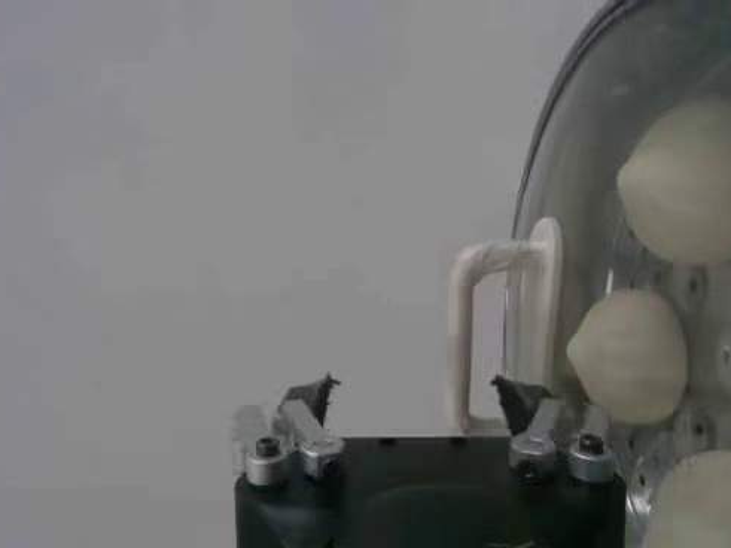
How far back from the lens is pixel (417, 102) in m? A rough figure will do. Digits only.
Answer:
0.54
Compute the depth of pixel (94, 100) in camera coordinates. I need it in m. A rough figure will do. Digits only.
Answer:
0.54
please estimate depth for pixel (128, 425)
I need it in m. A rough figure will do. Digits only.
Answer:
0.53
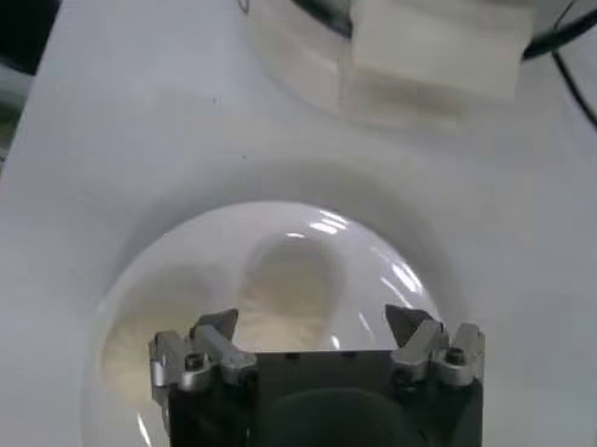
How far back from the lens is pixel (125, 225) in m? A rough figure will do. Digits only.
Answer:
0.36
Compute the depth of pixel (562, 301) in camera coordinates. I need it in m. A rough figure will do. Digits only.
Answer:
0.38
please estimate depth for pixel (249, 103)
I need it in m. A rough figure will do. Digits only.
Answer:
0.38
